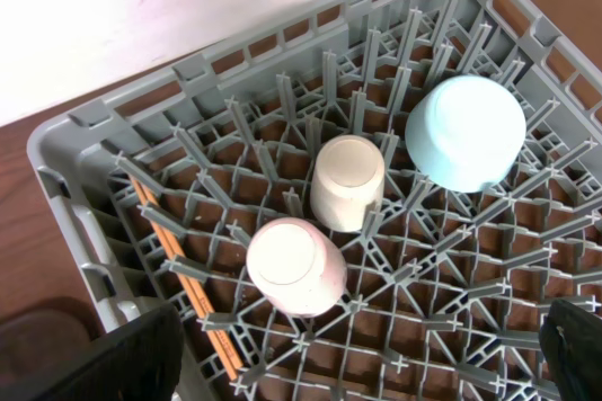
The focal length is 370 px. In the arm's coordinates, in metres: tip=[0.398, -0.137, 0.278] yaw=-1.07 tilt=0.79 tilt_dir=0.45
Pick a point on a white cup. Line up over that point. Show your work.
White cup: at (295, 260)
Going straight down, the gripper lands at: (341, 338)
Offset right in the picture ≈ -0.034 m
Offset up in the picture ≈ 0.050 m
Picture right, in the arm's axes = (cos(yaw), sin(yaw)) = (cos(-1.07), sin(-1.07)) = (0.480, -0.877)
Picture up, in the arm's axes = (-sin(yaw), cos(yaw)) = (0.877, 0.480)
Move = offset right × picture right + offset up × picture up = -0.034 × (0.480, -0.877) + 0.050 × (0.877, 0.480) = (0.028, 0.054) m
Goal = tip + move = (0.398, -0.137) + (0.028, 0.054) = (0.426, -0.083) m
Length of the move = √(0.028² + 0.054²) = 0.061 m
Already lined up (within 0.02 m)? 0.061 ≥ 0.02, so no
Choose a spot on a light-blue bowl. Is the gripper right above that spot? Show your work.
Light-blue bowl: at (466, 122)
Going straight down, the gripper lands at: (341, 338)
Offset right in the picture ≈ 0.109 m
Offset up in the picture ≈ 0.187 m
Picture right, in the arm's axes = (cos(yaw), sin(yaw)) = (cos(-1.07), sin(-1.07)) = (0.480, -0.877)
Picture up, in the arm's axes = (-sin(yaw), cos(yaw)) = (0.877, 0.480)
Move = offset right × picture right + offset up × picture up = 0.109 × (0.480, -0.877) + 0.187 × (0.877, 0.480) = (0.216, -0.006) m
Goal = tip + move = (0.398, -0.137) + (0.216, -0.006) = (0.614, -0.143) m
Length of the move = √(0.216² + (-0.006)²) = 0.216 m
Lined up (within 0.02 m)? 0.216 ≥ 0.02, so no
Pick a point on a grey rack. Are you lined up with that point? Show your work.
Grey rack: at (578, 232)
Going straight down, the gripper lands at: (341, 338)
Offset right in the picture ≈ 0.253 m
Offset up in the picture ≈ 0.109 m
Picture right, in the arm's axes = (cos(yaw), sin(yaw)) = (cos(-1.07), sin(-1.07)) = (0.480, -0.877)
Picture up, in the arm's axes = (-sin(yaw), cos(yaw)) = (0.877, 0.480)
Move = offset right × picture right + offset up × picture up = 0.253 × (0.480, -0.877) + 0.109 × (0.877, 0.480) = (0.217, -0.170) m
Goal = tip + move = (0.398, -0.137) + (0.217, -0.170) = (0.615, -0.307) m
Length of the move = √(0.217² + (-0.170)²) = 0.276 m
Lined up (within 0.02 m)? 0.276 ≥ 0.02, so no
